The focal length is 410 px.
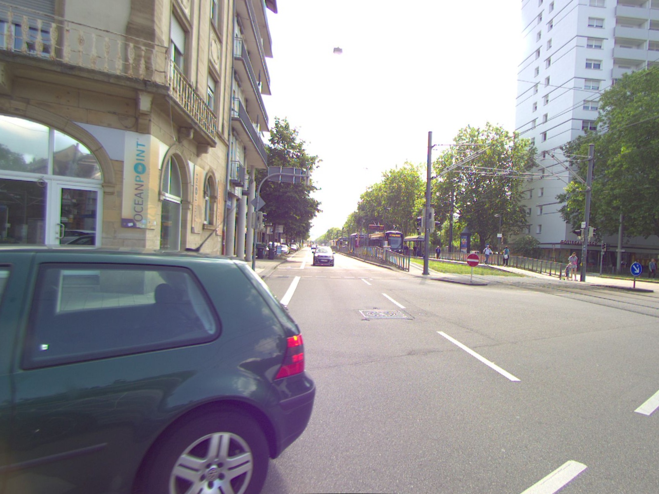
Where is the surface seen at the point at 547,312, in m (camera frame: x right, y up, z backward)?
(5.32, -1.54, -9.63)

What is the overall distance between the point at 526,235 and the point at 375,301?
50028 mm

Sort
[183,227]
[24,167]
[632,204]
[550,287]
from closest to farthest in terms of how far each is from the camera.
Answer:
[24,167] < [183,227] < [550,287] < [632,204]

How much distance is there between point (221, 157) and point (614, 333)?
51.8ft

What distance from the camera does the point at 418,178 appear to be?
7734 centimetres

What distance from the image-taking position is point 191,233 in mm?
14286

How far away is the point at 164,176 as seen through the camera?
1216 centimetres

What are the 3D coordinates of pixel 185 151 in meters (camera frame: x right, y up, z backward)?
(-4.55, 2.93, -13.20)

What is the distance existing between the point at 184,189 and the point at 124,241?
12.3 ft

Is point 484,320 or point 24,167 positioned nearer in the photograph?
point 484,320

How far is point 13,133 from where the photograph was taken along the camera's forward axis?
9195mm

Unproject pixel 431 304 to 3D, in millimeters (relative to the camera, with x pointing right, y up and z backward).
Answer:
(2753, -1477, -10721)

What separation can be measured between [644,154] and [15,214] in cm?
4677

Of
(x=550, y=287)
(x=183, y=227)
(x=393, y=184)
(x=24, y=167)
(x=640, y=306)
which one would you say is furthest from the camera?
(x=393, y=184)

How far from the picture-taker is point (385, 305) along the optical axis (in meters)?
10.6

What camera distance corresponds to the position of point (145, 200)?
10.2 meters

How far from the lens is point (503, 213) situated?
204 feet

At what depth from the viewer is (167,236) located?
1341 centimetres

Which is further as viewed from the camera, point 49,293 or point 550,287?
point 550,287

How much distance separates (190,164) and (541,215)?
196 ft

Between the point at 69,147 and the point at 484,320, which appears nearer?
the point at 484,320

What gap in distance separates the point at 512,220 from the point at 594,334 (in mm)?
59047

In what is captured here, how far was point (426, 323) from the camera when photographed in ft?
26.6
